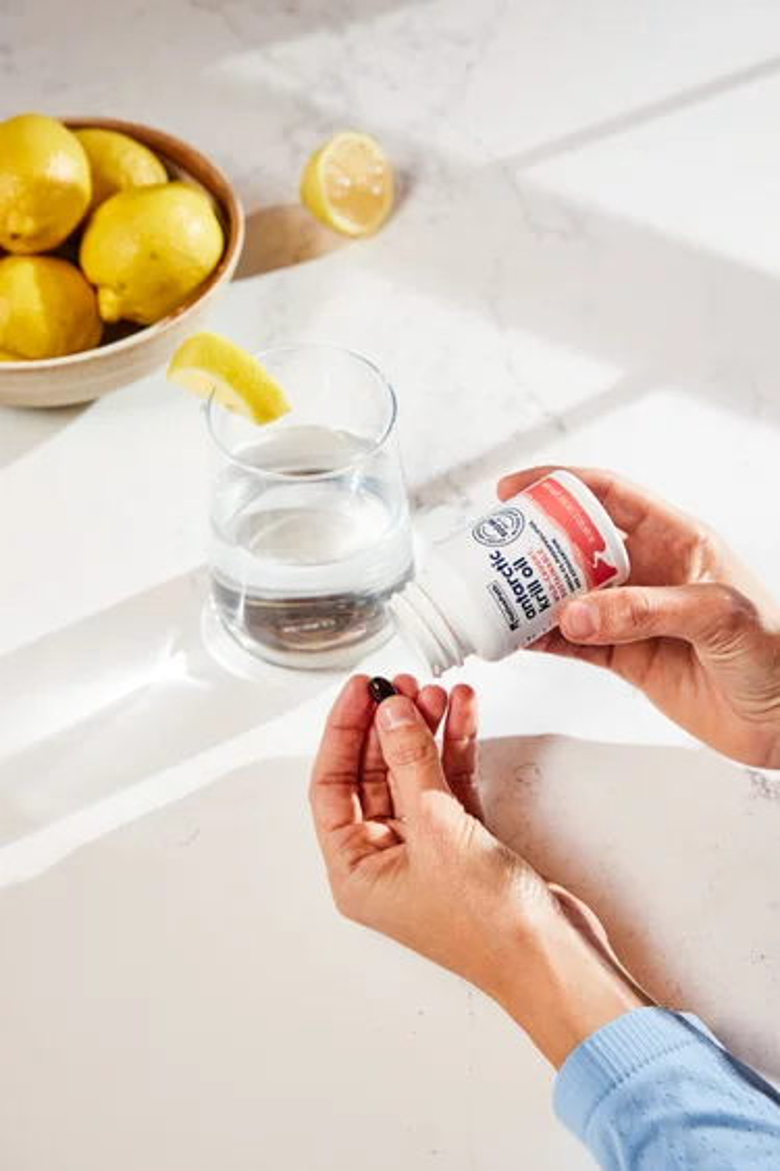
**How much further from the lens than the white supplement bottle located at 510,575 is the yellow lemon located at 150,250 in m? Tell me briefly.**
by 0.144 m

**Tell me if the clear glass of water located at 308,512 is nearer to the camera than 0.44 m.**
No.

**If I drew a straight line from the yellow lemon located at 150,250 to the spot at 344,764, how long would it be in m? Answer in a sentence.**
They're about 0.260 m apart.

**i need the depth for the lemon wedge located at 227,377
Answer in m. Answer in a sentence.**
I'd estimate 0.848 m.

**How far does the camera sit from the blue knit cuff located at 618,1059 in m? Tell me briefly.**
0.748 m or so.

**Tell me if the spot at 720,92 is farther away than the spot at 105,909.**
Yes.

**Camera-wise, the spot at 344,764 or the spot at 760,387, which is closer? Tell me briefly.**
The spot at 344,764.

